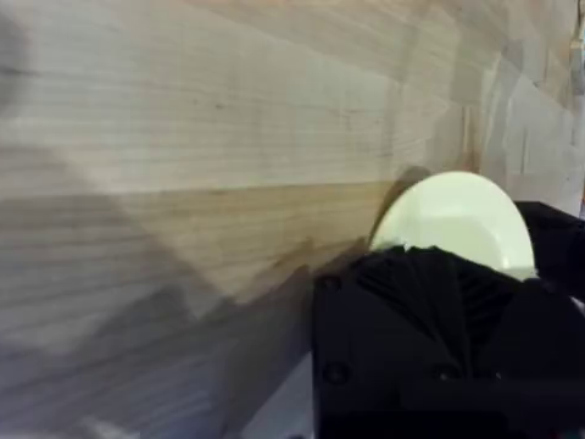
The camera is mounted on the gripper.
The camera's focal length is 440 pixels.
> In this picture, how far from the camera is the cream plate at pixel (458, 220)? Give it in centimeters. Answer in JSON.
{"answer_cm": 20.6}
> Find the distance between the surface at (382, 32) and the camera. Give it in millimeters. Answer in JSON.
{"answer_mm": 185}
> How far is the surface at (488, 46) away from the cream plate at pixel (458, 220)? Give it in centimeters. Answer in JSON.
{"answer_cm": 16.5}
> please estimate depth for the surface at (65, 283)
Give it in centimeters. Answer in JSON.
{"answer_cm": 9.3}
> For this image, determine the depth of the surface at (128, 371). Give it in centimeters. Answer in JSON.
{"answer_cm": 10.8}
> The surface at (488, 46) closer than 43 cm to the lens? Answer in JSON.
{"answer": true}
